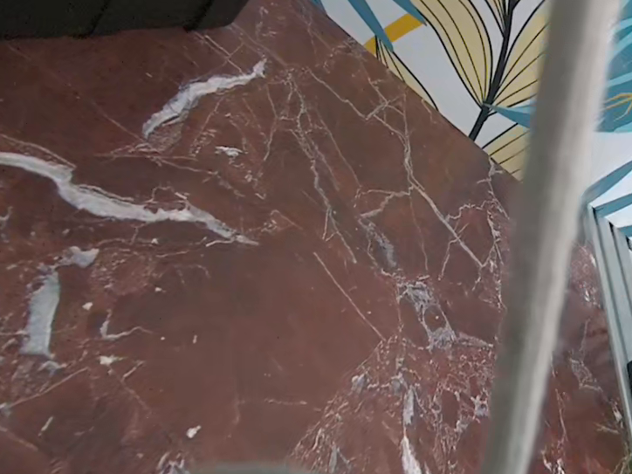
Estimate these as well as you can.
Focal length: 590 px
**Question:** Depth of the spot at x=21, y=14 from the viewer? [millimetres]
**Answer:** roughly 300 mm

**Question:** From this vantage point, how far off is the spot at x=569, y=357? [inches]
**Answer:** roughly 16.8 in

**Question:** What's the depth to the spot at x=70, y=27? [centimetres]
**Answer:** roughly 32.8 cm

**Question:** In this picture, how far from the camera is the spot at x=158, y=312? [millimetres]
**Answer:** roughly 274 mm

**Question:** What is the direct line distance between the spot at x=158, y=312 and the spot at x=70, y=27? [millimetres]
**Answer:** roughly 148 mm

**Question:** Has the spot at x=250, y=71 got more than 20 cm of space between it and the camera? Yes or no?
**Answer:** yes

